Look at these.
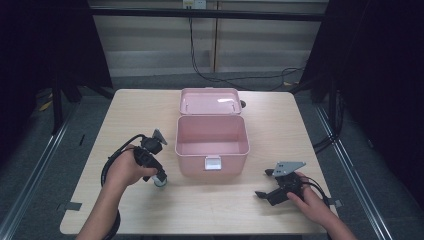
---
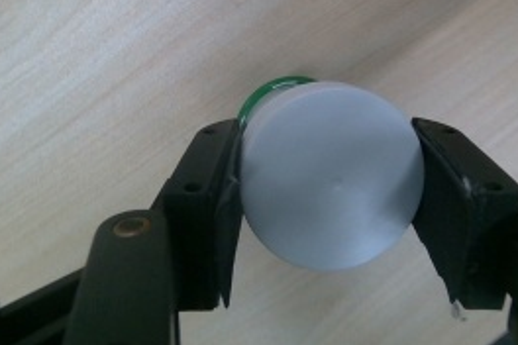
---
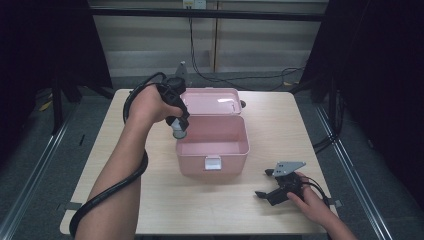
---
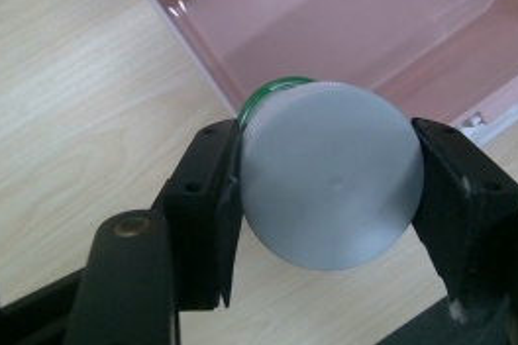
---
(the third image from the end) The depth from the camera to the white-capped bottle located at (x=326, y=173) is 80 mm.
